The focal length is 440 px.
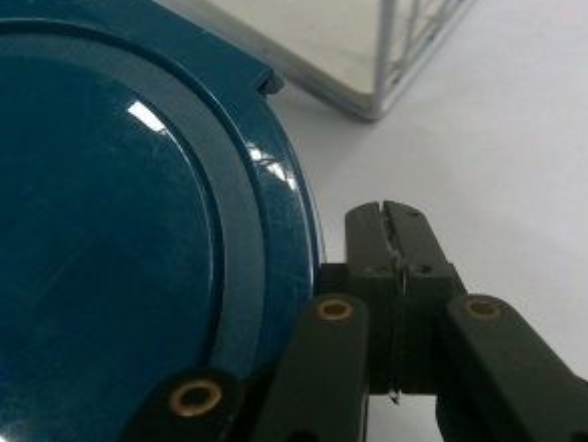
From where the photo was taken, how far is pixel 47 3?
11.3 cm

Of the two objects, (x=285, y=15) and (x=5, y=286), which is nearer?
(x=5, y=286)

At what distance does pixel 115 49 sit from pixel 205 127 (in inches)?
1.29

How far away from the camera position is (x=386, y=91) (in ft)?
0.524

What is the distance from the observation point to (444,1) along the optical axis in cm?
16.5

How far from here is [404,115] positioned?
0.168m

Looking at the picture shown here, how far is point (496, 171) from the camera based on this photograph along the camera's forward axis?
157mm

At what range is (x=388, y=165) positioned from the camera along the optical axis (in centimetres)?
16.4

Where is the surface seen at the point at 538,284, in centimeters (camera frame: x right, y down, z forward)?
(8.7, 2.2, 14.5)

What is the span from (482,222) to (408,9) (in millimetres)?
87

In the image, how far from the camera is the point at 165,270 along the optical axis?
0.310ft

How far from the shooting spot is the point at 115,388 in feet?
0.300

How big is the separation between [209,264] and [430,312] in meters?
0.046

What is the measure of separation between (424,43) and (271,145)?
101mm

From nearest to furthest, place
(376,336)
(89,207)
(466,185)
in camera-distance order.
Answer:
(376,336) → (89,207) → (466,185)

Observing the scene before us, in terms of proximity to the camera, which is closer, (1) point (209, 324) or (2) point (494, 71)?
(1) point (209, 324)

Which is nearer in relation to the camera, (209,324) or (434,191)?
(209,324)

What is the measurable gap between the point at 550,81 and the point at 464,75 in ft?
0.114

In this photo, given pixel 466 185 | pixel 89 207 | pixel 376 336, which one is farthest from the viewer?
pixel 466 185

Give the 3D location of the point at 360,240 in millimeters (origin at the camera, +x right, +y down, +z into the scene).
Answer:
(15, 4, 94)

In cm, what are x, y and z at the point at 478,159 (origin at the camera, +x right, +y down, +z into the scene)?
(7.1, -2.3, 15.9)

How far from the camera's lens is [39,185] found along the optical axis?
10.1cm
